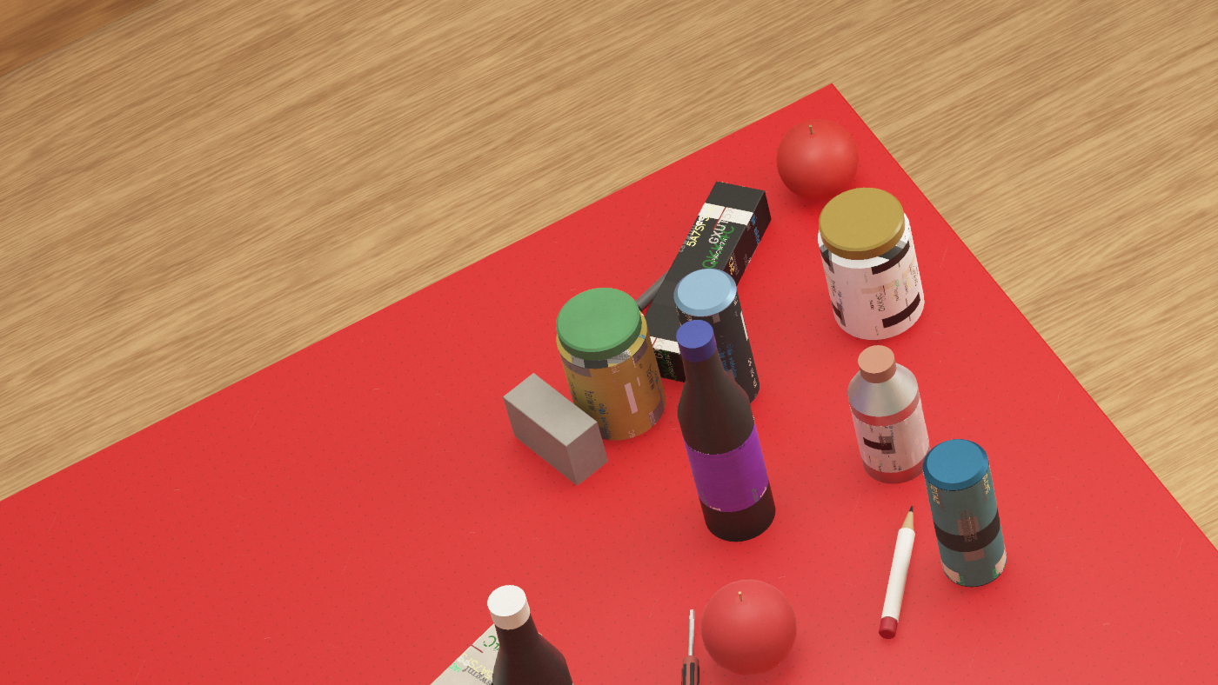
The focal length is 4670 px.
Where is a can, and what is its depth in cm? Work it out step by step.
Position in the image: (965, 512)
Edges: (932, 519), (996, 506)
Apparent span = √((996 − 932)² + (519 − 506)²) = 65 px
Actual span ≈ 5.2 cm
Distance from the camera = focal length × actual span ÷ apparent span = 4670 × 5.2 ÷ 65 = 373.6 cm
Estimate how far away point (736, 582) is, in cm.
377.0
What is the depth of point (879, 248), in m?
3.91
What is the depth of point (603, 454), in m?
3.95
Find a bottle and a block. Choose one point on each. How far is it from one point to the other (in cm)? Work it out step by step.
Bottle: at (721, 441), depth ≈ 378.5 cm
Block: at (555, 428), depth ≈ 392.7 cm
Offset in the image plane ≈ 13.6 cm
Depth offset = 392.7 − 378.5 = 14.2 cm
Total distance = √(offset in the image plane² + depth offset²) = √(13.6² + 14.2²) = 19.7 cm
